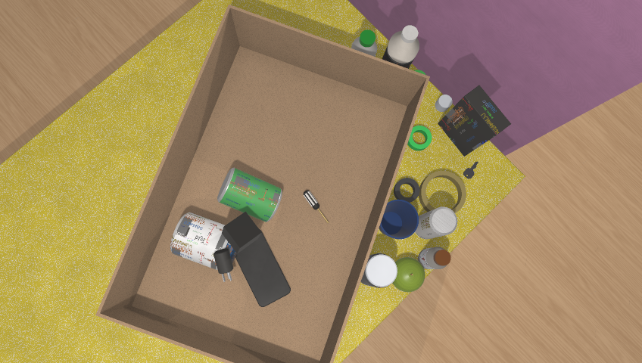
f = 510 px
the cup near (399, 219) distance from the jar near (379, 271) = 0.192 m
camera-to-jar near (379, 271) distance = 0.906 m
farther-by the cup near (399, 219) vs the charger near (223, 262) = 0.142 m
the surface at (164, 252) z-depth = 1.037 m
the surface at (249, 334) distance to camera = 1.018 m
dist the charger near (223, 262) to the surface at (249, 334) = 0.185 m
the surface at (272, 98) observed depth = 1.102 m
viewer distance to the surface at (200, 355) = 1.010 m
